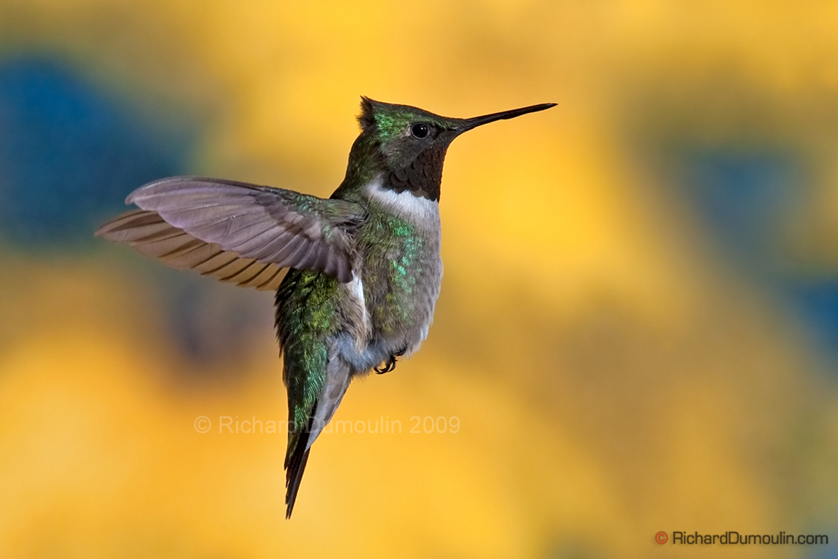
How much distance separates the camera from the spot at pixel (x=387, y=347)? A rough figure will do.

8 in.

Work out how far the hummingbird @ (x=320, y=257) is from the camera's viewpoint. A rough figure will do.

8 in.

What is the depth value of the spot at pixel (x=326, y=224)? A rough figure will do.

8 in.

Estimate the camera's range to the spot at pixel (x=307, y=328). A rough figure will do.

8 in.

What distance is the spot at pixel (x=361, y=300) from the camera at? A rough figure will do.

8 in.

